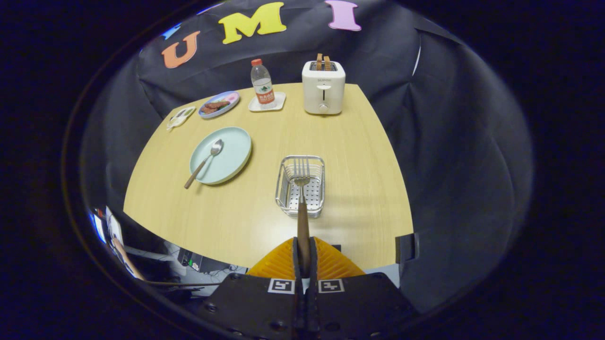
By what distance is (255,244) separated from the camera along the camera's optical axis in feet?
0.916

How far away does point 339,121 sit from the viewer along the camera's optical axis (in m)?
0.462

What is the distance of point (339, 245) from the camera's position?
10.77 inches

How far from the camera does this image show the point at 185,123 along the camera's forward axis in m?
0.528

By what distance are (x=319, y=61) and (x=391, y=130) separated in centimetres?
79.1

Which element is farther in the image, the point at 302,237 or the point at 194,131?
the point at 194,131

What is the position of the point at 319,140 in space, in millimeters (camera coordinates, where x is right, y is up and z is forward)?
(35, 108, 425)

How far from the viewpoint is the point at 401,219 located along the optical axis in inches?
11.56

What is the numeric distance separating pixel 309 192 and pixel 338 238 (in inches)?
5.27

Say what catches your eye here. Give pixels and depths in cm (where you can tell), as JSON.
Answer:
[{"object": "plate", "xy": [231, 160], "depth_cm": 39.3}, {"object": "wire cutlery holder", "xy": [313, 194]}]

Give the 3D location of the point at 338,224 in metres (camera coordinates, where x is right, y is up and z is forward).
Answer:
(0.067, -0.124, 0.300)

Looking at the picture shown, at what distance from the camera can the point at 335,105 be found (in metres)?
0.423

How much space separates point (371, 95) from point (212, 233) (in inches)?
40.52

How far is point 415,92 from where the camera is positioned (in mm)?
553

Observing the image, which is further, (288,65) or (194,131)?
(288,65)

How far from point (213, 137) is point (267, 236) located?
0.394 metres

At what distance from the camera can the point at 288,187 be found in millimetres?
338

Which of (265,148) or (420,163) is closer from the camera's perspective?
(265,148)
